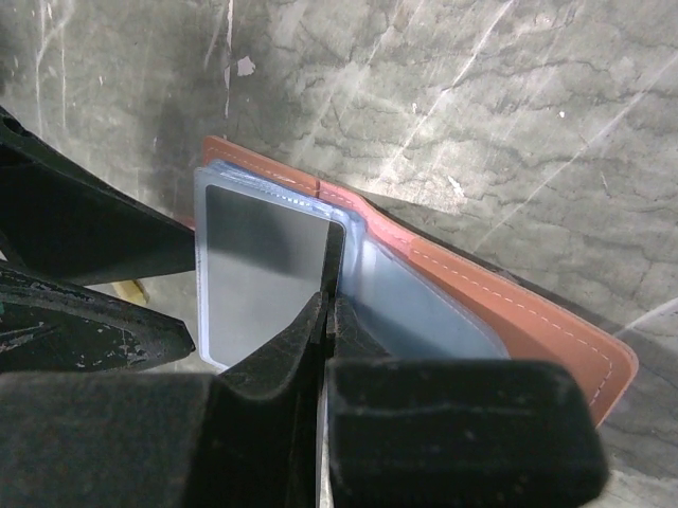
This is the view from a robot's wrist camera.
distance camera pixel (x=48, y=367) Maybe 12.2 cm.
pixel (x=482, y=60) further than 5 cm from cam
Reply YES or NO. YES.
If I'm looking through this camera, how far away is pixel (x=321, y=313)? It's about 12.2 cm away.
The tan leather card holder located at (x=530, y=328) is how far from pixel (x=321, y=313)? Roughly 5.7 cm in a straight line.
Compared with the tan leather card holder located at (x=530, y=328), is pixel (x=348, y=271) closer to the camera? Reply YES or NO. NO.
